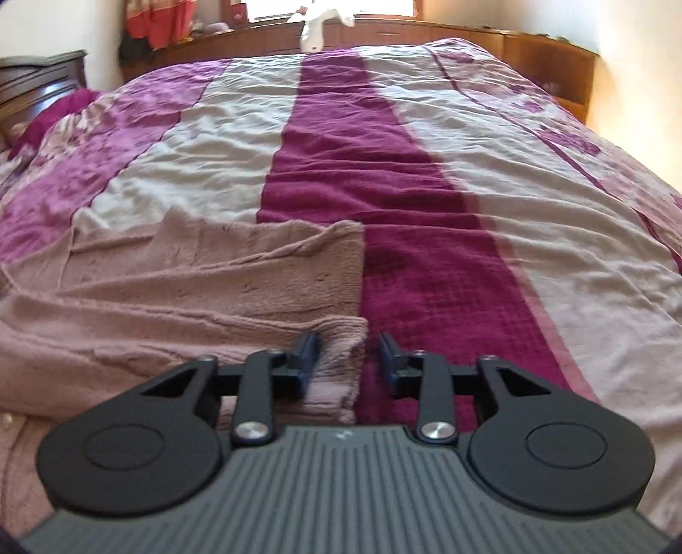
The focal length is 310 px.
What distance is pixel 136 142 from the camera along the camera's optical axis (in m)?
0.541

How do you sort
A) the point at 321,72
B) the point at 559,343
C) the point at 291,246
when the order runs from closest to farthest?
the point at 559,343 < the point at 291,246 < the point at 321,72

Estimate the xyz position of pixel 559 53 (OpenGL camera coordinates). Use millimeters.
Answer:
(1343, 1315, -1323)

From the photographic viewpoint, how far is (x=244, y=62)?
94.0 centimetres

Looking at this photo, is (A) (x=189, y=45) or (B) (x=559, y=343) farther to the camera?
(A) (x=189, y=45)

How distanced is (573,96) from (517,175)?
6.167 ft

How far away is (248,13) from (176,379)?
9.323 feet

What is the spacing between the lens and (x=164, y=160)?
1.405 feet

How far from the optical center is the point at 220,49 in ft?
5.582

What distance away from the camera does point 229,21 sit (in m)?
1.859

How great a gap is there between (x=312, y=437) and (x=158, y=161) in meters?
0.512

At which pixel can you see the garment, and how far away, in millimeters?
[192,290], 191 millimeters

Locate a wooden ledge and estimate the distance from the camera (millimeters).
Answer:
[426,30], 1697 millimeters

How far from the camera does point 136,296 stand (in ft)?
0.616

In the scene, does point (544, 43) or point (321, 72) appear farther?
point (544, 43)

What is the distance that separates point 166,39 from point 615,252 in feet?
8.607

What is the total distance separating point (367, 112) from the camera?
0.496 meters

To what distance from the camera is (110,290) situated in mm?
190

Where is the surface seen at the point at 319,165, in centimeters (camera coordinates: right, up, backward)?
(-2.9, 10.4, -33.2)
